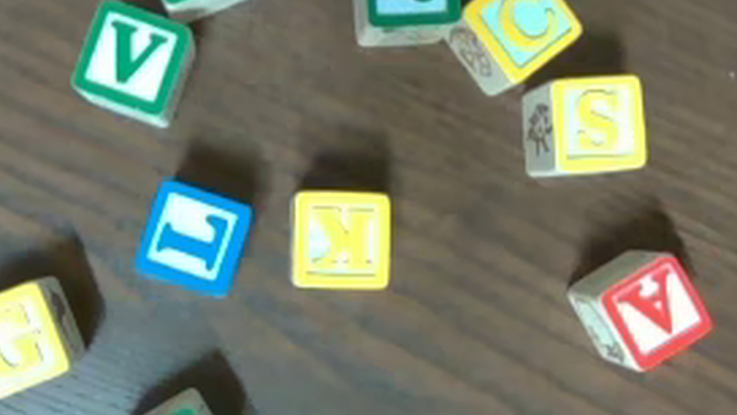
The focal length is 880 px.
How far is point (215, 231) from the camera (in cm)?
27.5
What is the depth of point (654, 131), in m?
0.315
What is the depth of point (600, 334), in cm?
30.1
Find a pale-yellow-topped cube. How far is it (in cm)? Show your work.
Location: (337, 215)
Opposite edges: (293, 240), (388, 240)
Span in the image = 388 - 293 = 95 px
Physical span: about 3.0 cm
Depth = focal length * physical span / span in the image = 880 * 3.0 / 95 = 27.8 cm
